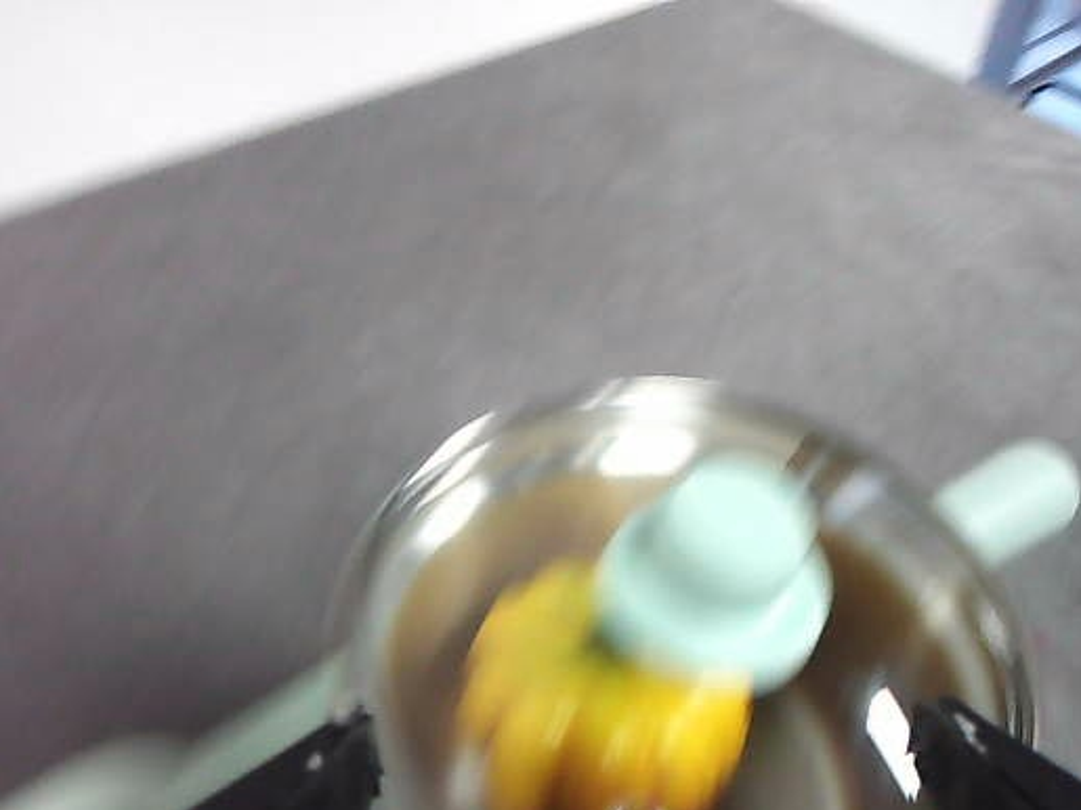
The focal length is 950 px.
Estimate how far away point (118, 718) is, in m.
0.332
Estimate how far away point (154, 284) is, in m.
0.480
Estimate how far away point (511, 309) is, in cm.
50.4
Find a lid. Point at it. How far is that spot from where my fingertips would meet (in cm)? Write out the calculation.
Where the fingertips would meet: pixel (659, 733), depth ~ 12.3 cm
Lid: pixel (651, 798), depth ~ 20.0 cm
Forward = object depth - fingertip depth = 20.0 - 12.3 = 7.7 cm
Right of the fingertips ~ -0.1 cm
Down from the fingertips ~ 3.2 cm
Straight-line distance = sqrt(forward**2 + right**2 + down**2) = sqrt(7.7**2 + (-0.1)**2 + 3.2**2) = 8.3 cm
